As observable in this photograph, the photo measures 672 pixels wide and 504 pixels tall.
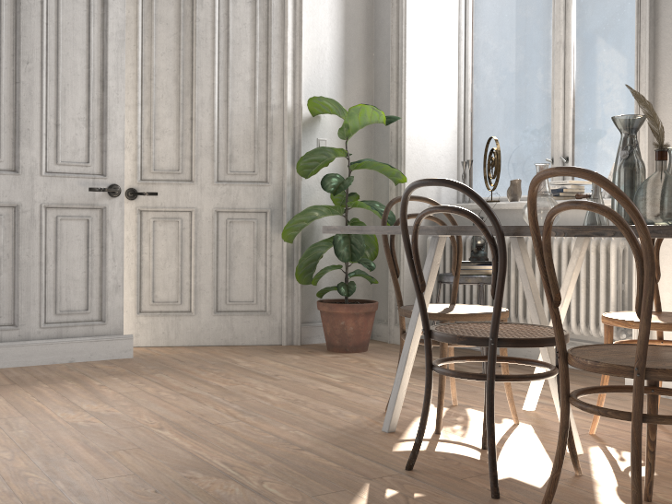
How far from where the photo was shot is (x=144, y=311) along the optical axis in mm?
5264

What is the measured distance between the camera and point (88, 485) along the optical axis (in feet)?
7.96

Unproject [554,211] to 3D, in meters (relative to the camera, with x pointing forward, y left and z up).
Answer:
(2.05, -0.54, 0.10)

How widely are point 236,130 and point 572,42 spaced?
7.11 feet

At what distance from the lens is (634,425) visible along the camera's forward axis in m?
1.91

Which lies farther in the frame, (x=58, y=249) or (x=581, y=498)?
(x=58, y=249)

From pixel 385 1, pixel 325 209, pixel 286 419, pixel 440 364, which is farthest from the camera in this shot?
pixel 385 1

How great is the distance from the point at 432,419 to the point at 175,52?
311 cm

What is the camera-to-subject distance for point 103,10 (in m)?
4.73

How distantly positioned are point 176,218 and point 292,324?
1034mm

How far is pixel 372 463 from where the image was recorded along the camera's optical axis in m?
2.69

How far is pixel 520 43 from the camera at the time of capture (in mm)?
5270

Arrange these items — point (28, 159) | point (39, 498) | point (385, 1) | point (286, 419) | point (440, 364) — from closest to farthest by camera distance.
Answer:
point (39, 498)
point (440, 364)
point (286, 419)
point (28, 159)
point (385, 1)

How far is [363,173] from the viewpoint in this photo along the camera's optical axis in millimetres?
5720

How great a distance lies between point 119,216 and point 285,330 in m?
1.33

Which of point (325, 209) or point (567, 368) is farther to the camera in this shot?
point (325, 209)

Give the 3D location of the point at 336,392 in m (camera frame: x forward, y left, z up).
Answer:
(3.85, 0.00, -0.66)

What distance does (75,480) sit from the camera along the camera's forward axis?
2.47m

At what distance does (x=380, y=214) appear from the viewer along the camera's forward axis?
5.00 meters

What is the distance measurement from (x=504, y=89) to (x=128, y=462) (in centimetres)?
370

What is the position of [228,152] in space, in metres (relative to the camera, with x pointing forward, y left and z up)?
(5.32, 0.71, 0.65)

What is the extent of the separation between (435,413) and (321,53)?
2.93 metres
